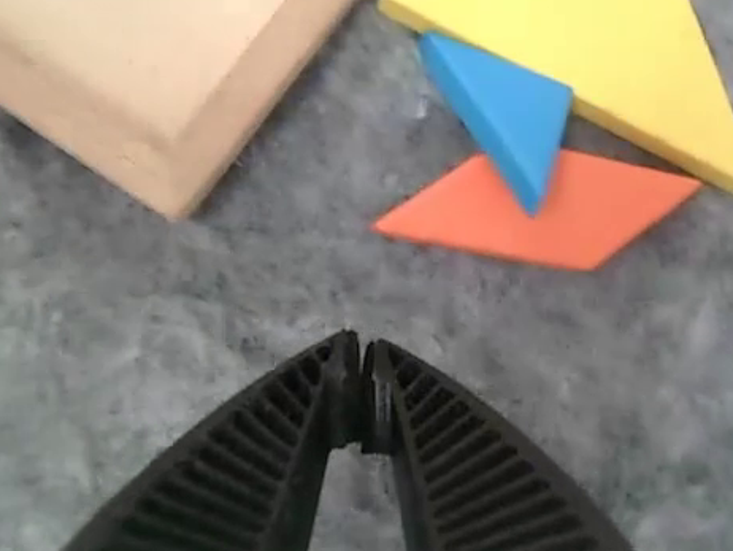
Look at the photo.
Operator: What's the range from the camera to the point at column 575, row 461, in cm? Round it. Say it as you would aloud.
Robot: Sixteen centimetres
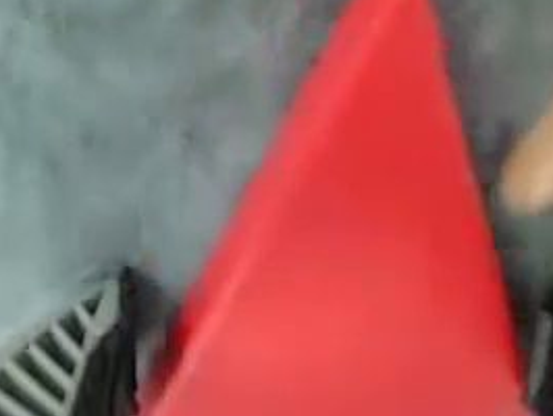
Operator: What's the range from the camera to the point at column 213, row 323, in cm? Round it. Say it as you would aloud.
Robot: Eleven centimetres
